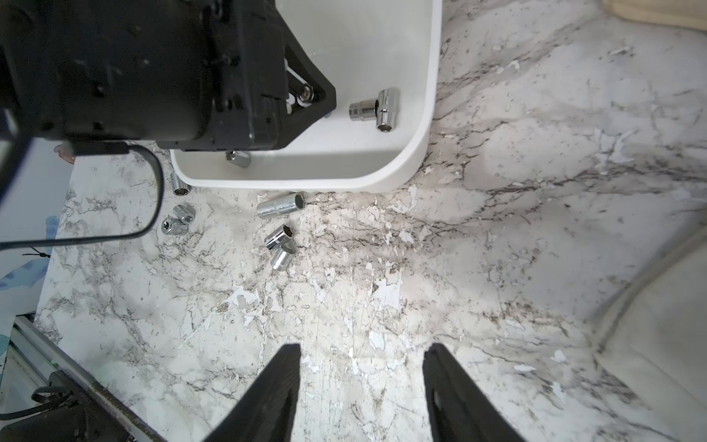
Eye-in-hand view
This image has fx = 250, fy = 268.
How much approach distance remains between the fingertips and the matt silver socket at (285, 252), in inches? Around 5.3 in forward.
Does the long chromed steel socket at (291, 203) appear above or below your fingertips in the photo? The long chromed steel socket at (291, 203) appears above the fingertips in the photo.
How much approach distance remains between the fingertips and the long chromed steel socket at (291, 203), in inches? Around 6.1 in forward.
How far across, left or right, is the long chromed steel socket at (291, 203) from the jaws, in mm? Roughly 63 mm left.
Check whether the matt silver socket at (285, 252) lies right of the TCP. no
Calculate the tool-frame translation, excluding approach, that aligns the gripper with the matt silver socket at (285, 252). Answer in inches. Move the gripper 2.6 in left and 1.7 in down.
